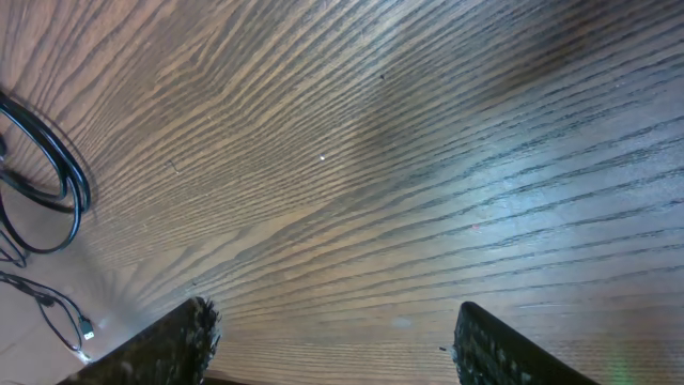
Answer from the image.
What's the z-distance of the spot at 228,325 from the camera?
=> Approx. 33.3cm
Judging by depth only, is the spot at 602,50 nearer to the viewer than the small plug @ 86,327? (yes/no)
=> Yes
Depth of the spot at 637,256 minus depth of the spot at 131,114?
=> Approx. -7.5cm
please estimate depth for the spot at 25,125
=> Approx. 24.8cm
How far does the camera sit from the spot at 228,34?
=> Approx. 14.2cm
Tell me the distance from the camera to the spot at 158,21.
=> Approx. 15.3cm
